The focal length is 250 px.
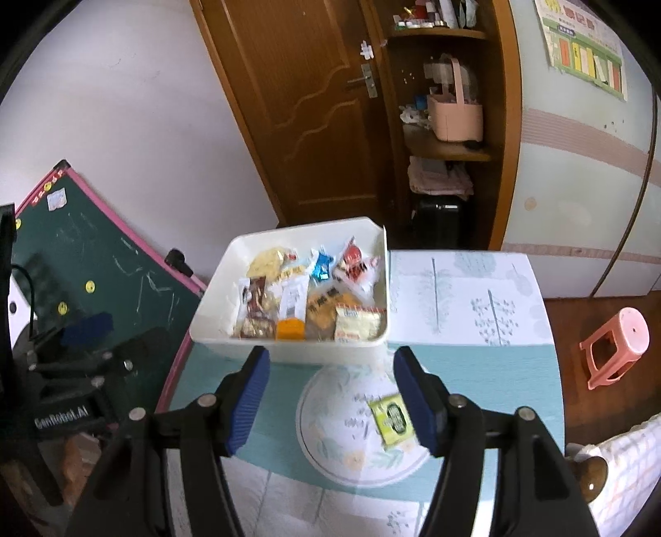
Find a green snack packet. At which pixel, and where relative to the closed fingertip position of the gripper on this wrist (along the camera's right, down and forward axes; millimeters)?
(391, 418), offset (75, 132, 150)

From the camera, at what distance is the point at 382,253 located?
420 millimetres

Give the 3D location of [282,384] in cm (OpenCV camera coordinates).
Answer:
(-7.5, 15.3, 36.3)

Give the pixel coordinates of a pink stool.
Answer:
(631,332)

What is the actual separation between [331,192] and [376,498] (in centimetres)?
154.9

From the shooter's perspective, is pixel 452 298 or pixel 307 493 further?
pixel 452 298

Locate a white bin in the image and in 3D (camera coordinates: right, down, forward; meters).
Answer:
[289, 351], at (-0.057, 0.091, 0.333)

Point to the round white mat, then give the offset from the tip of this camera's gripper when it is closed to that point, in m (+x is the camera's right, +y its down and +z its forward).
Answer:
(351, 446), offset (0.025, 0.175, 0.151)

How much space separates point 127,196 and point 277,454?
0.957 meters

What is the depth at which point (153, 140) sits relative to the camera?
2.360 feet

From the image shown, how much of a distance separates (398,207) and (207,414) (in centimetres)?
155.5

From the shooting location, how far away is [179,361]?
60.7cm

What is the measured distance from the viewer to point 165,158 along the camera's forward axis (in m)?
0.804

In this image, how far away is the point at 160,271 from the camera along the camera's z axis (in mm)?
616

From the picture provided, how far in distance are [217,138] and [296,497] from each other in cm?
146.0

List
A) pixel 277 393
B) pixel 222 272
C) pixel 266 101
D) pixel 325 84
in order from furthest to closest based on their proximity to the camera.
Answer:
pixel 266 101 > pixel 325 84 > pixel 222 272 > pixel 277 393

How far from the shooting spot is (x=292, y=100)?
1.083 metres

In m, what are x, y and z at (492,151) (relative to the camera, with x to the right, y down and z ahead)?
(0.523, -0.432, 0.612)

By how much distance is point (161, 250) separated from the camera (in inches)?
33.78

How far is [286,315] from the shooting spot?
36.0 cm

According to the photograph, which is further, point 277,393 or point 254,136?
point 254,136
